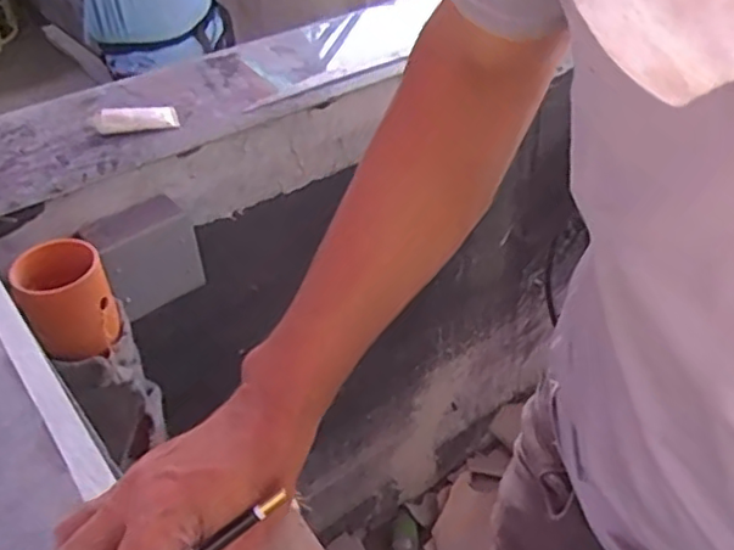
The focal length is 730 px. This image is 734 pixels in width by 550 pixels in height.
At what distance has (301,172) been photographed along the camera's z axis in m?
1.046

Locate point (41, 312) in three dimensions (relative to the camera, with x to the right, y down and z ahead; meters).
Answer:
(-0.306, 0.035, 0.697)

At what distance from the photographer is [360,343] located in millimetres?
421

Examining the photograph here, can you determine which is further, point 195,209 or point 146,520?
point 195,209

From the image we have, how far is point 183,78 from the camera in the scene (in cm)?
97.9

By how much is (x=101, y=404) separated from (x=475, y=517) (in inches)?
47.19

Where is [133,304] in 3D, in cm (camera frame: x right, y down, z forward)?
(-28.2, 3.6, 89.1)

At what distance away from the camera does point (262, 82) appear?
3.256ft

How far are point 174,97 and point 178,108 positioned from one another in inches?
1.04

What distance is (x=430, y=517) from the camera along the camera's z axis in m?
1.771

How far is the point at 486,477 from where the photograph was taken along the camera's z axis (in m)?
1.843

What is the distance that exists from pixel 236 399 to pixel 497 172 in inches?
7.84

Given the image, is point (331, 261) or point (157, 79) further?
point (157, 79)

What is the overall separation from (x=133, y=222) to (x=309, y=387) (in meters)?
0.565

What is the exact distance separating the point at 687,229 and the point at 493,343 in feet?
4.863

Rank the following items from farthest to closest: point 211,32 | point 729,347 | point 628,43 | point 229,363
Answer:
point 211,32 → point 229,363 → point 729,347 → point 628,43

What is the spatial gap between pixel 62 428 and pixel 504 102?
366mm

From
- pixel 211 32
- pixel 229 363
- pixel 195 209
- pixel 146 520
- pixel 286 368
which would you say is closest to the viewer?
pixel 146 520

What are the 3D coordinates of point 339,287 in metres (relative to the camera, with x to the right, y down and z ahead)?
(-0.016, 0.007, 0.408)

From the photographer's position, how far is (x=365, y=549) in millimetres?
1706

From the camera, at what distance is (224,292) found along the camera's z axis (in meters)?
1.057

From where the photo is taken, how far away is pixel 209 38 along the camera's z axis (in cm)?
201.7

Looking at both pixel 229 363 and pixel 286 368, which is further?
pixel 229 363
